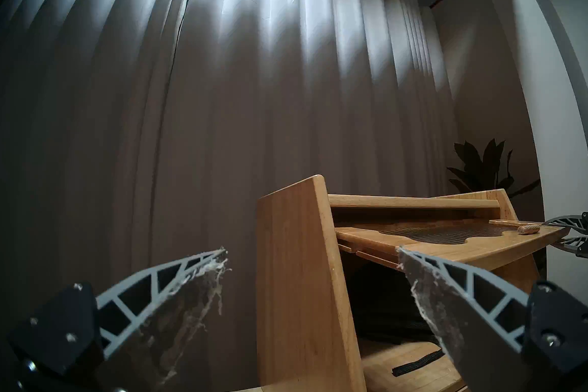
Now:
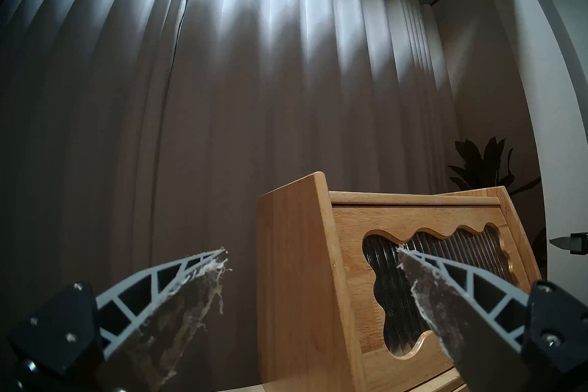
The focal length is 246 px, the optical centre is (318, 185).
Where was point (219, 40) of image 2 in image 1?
[219, 42]
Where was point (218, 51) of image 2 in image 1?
[218, 53]
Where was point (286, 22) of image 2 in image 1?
[286, 25]
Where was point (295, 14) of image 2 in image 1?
[295, 17]
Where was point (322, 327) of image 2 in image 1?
[320, 331]
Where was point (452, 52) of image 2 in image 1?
[451, 55]
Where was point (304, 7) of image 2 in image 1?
[304, 10]
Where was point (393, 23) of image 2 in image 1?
[392, 26]
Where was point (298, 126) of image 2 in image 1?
[298, 128]
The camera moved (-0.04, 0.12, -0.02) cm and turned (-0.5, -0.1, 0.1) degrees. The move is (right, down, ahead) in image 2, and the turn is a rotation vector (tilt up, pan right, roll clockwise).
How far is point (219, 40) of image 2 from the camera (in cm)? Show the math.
In image 1: (219, 42)
Lens distortion: too large to triangulate
Estimated depth ≈ 112.2 cm
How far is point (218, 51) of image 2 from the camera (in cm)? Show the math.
In image 1: (218, 53)
Lens distortion: too large to triangulate
Estimated depth ≈ 110.4 cm
